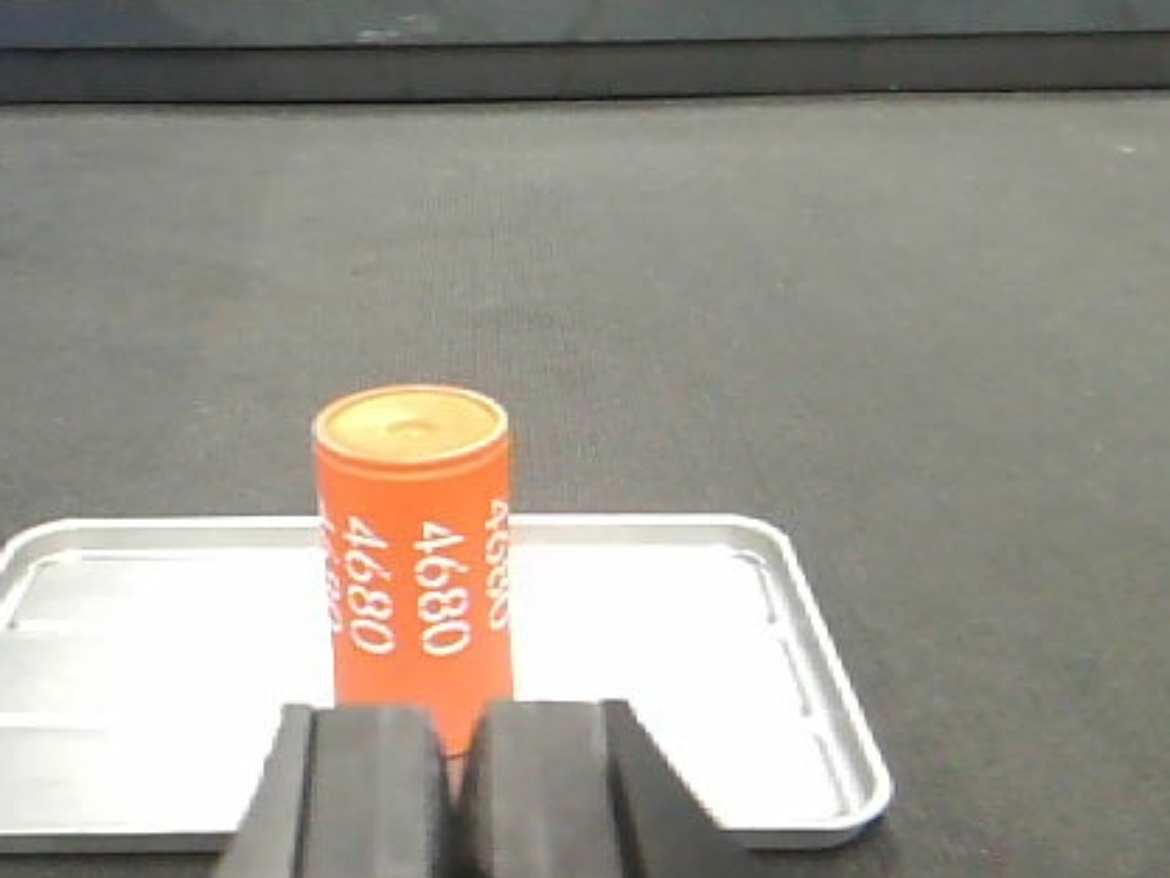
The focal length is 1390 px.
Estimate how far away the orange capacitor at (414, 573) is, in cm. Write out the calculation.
Real size: about 4.0 cm
Endpoints: (329, 573), (506, 573)
Size in the image = 506 - 329 = 177 px
Distance = focal length * real size / size in the image = 1390 * 4.0 / 177 = 31.4 cm
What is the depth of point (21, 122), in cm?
99.4
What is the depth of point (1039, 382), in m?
0.534
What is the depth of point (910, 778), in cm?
32.8
